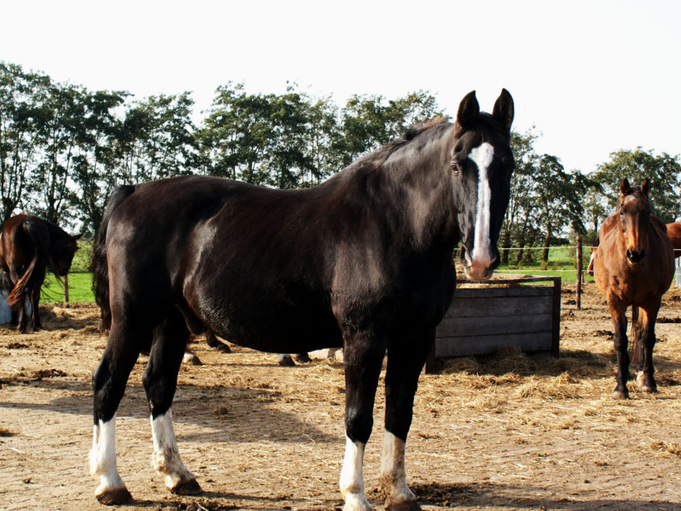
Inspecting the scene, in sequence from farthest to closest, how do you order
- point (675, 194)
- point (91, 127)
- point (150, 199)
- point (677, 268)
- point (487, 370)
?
point (675, 194) > point (91, 127) > point (677, 268) > point (487, 370) > point (150, 199)

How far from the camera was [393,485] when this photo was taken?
3.26 m

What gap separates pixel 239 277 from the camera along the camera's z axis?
3338 mm

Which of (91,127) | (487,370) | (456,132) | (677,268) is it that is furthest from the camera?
(91,127)

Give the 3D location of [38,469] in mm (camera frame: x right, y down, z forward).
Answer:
(-1875, 1327, 3788)

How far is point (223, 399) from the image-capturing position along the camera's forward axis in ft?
19.9

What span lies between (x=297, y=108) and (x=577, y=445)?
111ft

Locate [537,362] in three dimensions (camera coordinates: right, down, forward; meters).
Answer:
(2.53, 1.37, 8.00)

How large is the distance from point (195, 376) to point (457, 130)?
5.23 m

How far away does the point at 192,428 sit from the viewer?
4.92 meters

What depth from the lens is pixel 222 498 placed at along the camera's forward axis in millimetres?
3400

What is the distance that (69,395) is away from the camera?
20.2 ft

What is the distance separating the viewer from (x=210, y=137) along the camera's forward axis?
112ft

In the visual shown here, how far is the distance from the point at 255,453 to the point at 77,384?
134 inches

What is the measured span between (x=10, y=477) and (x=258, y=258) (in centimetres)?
202

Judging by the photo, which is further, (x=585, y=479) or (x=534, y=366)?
(x=534, y=366)

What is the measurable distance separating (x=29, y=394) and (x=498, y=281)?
584 cm

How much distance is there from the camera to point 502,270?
1195 inches

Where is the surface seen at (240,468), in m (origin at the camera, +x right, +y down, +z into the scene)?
(-0.64, 1.36, 3.94)

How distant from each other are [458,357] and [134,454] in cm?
454

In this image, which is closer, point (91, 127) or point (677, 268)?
point (677, 268)

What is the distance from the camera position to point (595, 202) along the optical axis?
52.8 meters

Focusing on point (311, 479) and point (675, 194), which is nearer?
point (311, 479)
